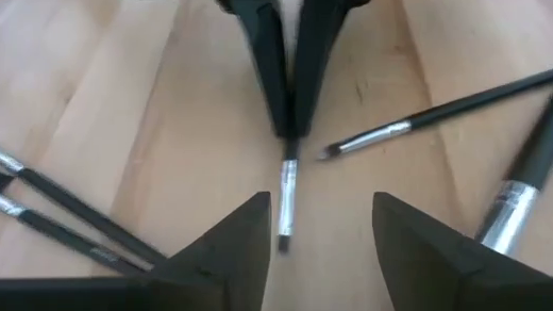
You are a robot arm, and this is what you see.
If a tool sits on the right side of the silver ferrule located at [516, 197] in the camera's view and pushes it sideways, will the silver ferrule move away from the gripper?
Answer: no
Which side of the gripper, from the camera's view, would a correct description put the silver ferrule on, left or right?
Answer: right
